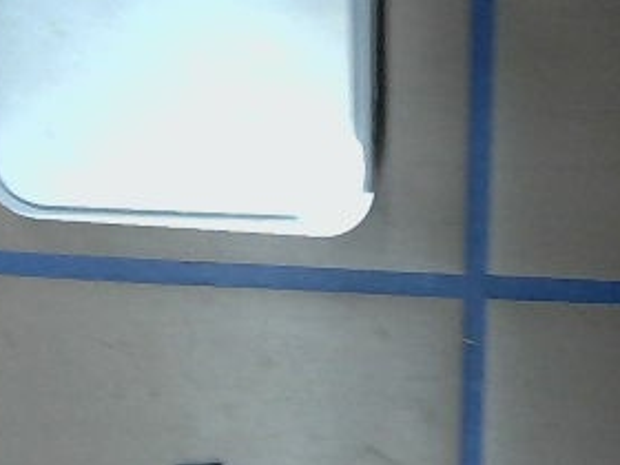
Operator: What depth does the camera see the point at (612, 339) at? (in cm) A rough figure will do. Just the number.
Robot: 41
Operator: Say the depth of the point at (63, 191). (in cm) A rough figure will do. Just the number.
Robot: 39
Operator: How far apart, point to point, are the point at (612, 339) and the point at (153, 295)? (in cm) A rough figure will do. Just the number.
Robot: 19
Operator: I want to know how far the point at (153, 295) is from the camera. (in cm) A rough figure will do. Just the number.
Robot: 43
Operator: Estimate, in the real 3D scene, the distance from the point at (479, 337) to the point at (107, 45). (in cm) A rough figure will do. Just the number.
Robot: 18
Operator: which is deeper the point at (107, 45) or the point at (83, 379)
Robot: point at (83, 379)
